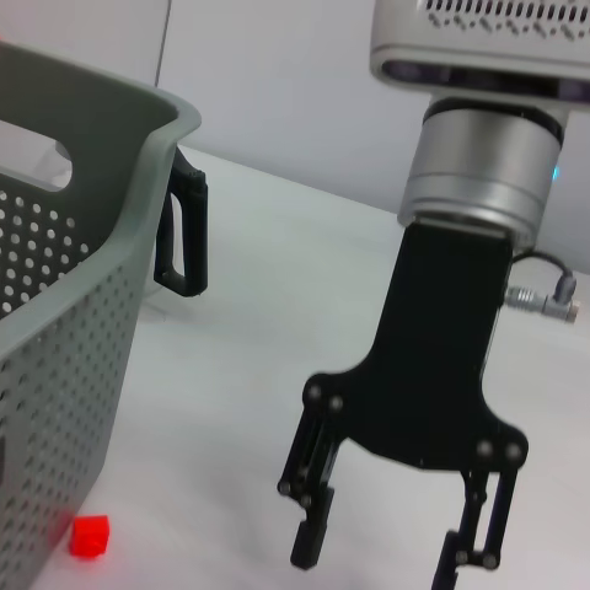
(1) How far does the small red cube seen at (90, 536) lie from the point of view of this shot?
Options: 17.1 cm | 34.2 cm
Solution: 34.2 cm
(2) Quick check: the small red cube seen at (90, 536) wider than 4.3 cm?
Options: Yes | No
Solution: No
